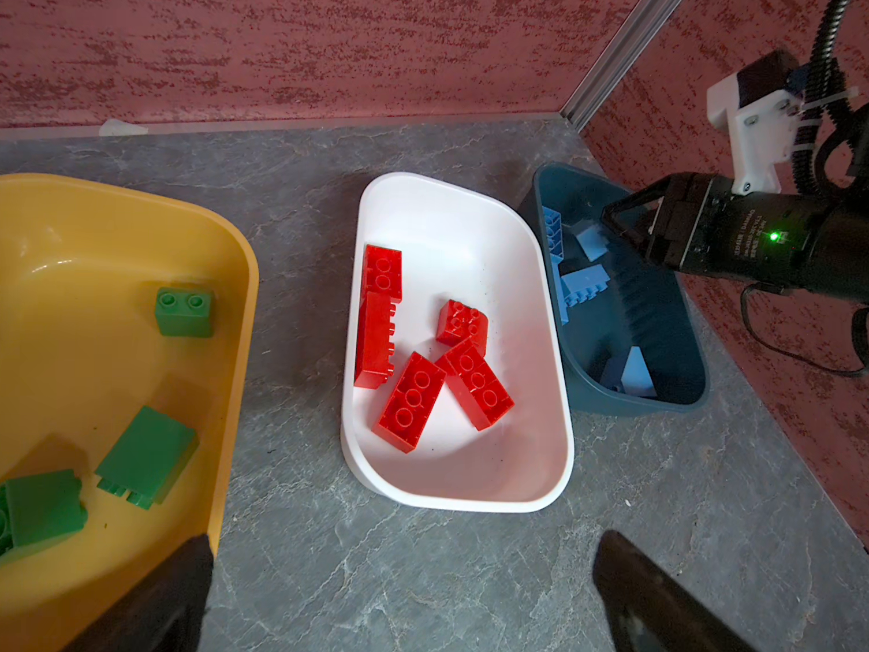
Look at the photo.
(1) Going 7 cm along the direction the fingers point: short of the yellow container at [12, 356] still?
Solution: yes
(2) Left or right: where is the green brick at [144, 464] relative to the jaws?
Solution: left
(3) If we only count the gripper's forward direction, how far is the blue lego at [625, 377] from the fingertips?
Solution: 24.0 cm
